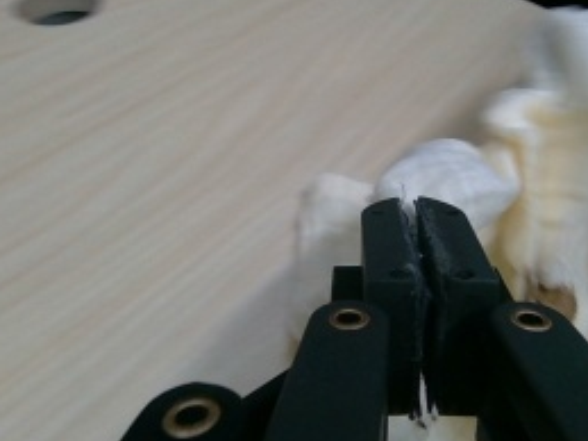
- the spot at column 1, row 82 range from camera (centimeters): 28.4
- distance camera to the spot at column 407, row 3 (centimeters): 35.7
- estimated depth of the spot at column 582, row 219 (centimeters): 16.5
